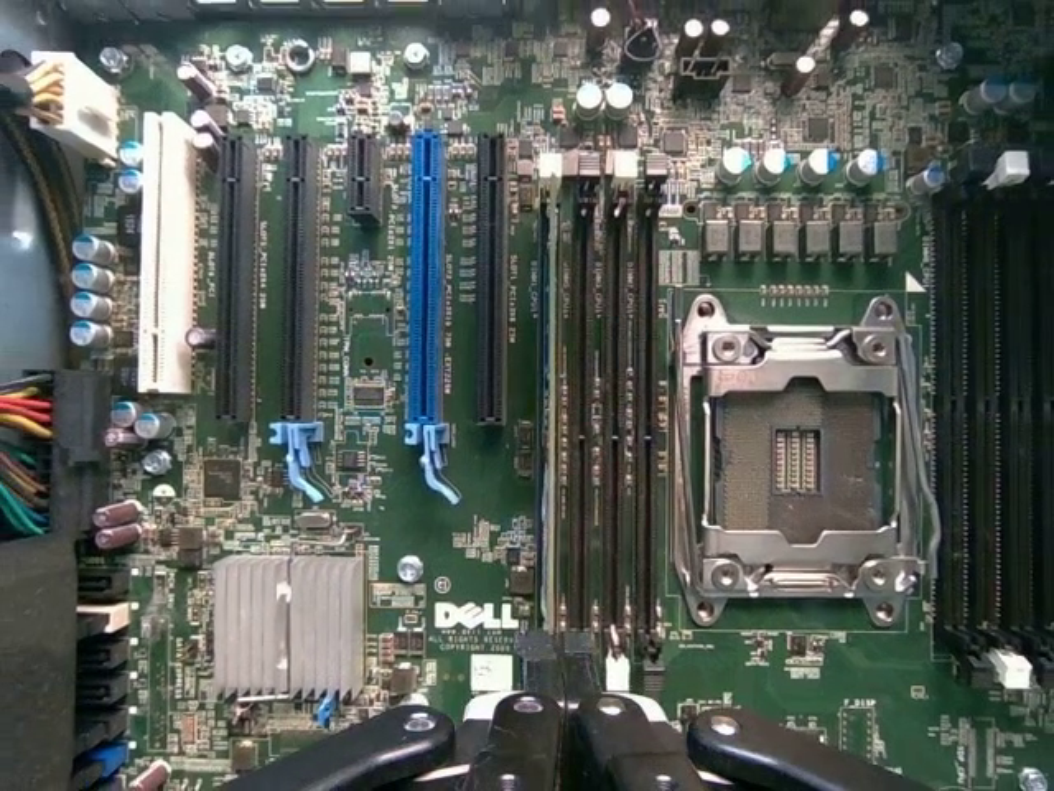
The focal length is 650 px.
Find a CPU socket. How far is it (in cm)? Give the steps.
Position in the image: (788, 416)
Edge pixels: (797, 327), (797, 597)
Size in pixels = 597 − 327 = 270 px
Actual size ≈ 8.4 cm
Distance = focal length × actual size ÷ size in pixels = 650 × 8.4 ÷ 270 = 20.2 cm
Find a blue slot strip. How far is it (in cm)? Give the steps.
Position in the image: (425, 432)
Edge pixels: (416, 134), (433, 490)
Size in pixels = √((433 − 416)² + (490 − 134)²) = 356 px
Actual size ≈ 11.0 cm
Distance = focal length × actual size ÷ size in pixels = 650 × 11.0 ÷ 356 = 20.1 cm
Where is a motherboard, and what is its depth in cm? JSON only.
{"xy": [514, 333], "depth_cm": 20.9}
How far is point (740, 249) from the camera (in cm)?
20.2
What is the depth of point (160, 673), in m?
0.21
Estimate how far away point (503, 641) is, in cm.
20.7
